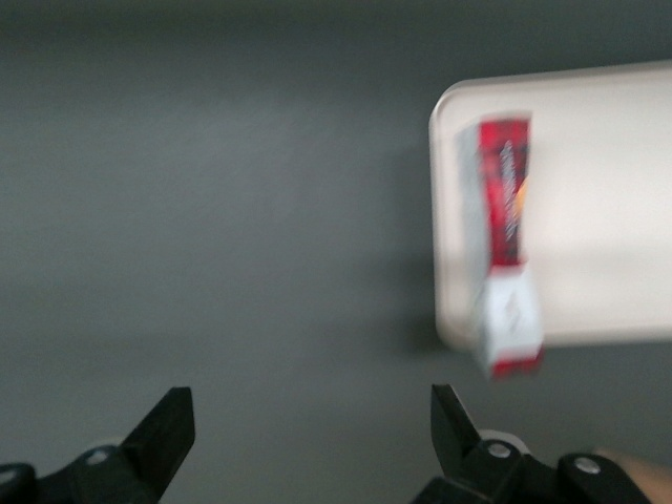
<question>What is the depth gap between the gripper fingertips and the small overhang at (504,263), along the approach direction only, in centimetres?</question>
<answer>16.0</answer>
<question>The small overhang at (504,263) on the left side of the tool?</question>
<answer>no</answer>
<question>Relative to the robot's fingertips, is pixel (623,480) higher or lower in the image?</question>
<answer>lower</answer>
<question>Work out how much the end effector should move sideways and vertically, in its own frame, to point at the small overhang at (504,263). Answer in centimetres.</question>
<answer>right: 14.3; up: 2.2</answer>
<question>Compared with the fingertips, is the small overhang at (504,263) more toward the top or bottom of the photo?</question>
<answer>top</answer>
